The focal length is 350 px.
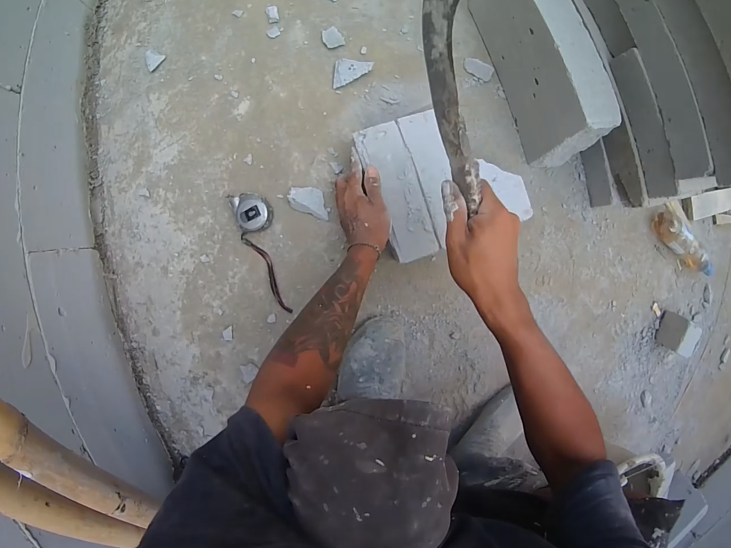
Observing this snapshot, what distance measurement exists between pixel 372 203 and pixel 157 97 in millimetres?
476

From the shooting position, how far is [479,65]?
510 millimetres

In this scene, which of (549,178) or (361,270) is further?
(549,178)

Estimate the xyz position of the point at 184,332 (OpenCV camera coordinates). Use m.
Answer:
(-0.326, 0.109, 0.570)

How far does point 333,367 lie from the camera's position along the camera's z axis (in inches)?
14.87

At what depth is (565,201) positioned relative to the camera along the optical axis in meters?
0.54

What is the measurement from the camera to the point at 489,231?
0.29 meters

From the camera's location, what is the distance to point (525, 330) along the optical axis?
29.5 centimetres

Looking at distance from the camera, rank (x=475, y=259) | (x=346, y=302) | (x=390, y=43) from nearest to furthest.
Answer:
1. (x=475, y=259)
2. (x=346, y=302)
3. (x=390, y=43)

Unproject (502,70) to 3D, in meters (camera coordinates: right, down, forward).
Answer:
(0.238, -0.346, 0.494)

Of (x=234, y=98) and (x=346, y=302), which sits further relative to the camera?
(x=234, y=98)

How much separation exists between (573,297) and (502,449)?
0.974ft

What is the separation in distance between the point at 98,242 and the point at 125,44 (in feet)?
1.44

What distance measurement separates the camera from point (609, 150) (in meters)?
0.45

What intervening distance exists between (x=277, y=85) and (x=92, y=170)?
0.41 metres

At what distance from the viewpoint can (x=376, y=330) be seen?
0.53 meters

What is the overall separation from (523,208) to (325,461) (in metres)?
0.44

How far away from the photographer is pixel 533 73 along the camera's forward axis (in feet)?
1.35

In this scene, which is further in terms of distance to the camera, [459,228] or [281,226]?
[281,226]

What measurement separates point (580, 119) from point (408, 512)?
0.45 metres

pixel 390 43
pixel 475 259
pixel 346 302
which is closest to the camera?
pixel 475 259

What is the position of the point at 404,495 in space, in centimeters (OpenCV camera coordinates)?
(2.1, 12.0, 16.2)

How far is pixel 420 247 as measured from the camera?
1.586 feet
